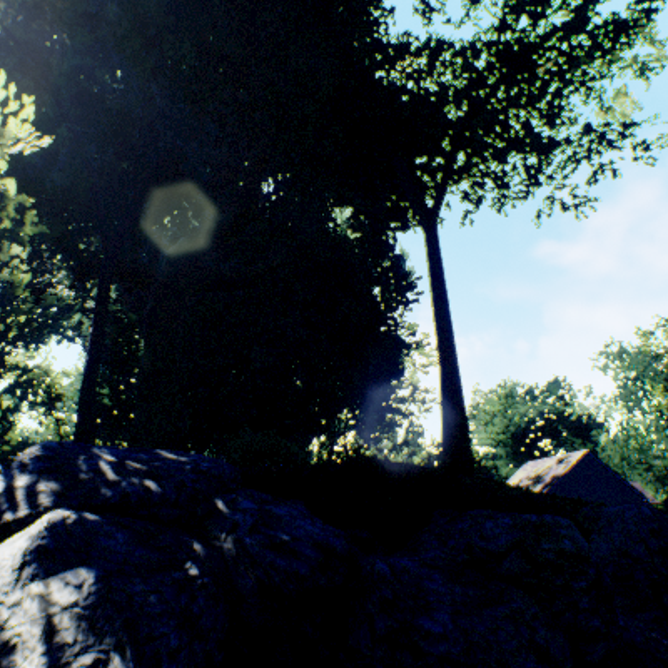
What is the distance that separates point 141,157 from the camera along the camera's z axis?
20.5 metres

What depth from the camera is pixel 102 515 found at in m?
7.29

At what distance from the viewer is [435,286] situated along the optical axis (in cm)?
1637

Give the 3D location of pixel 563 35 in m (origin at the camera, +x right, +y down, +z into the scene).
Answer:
(6.22, -8.27, 15.15)

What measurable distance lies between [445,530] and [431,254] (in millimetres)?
9779

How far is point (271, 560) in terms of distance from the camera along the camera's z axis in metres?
7.03

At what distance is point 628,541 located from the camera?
37.3 ft

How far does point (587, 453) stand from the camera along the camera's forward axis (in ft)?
185

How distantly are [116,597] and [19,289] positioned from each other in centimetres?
362

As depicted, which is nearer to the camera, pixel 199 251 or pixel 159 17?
pixel 159 17

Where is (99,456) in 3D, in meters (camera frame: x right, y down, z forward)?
(-4.03, 2.08, 8.80)

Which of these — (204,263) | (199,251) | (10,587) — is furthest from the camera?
(204,263)

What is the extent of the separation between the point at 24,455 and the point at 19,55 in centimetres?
2029

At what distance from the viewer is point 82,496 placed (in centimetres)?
750

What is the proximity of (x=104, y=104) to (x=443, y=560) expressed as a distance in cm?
2230

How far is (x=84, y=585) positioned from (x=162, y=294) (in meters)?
20.9

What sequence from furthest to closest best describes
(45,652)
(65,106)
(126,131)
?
1. (126,131)
2. (65,106)
3. (45,652)

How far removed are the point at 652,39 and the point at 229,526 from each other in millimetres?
26221

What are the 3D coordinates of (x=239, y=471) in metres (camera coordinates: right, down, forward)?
(-1.83, 2.56, 10.00)

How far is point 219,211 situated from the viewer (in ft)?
96.3

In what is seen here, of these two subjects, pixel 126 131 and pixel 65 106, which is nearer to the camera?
pixel 65 106

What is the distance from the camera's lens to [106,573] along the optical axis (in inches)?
246

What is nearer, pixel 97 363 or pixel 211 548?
pixel 211 548
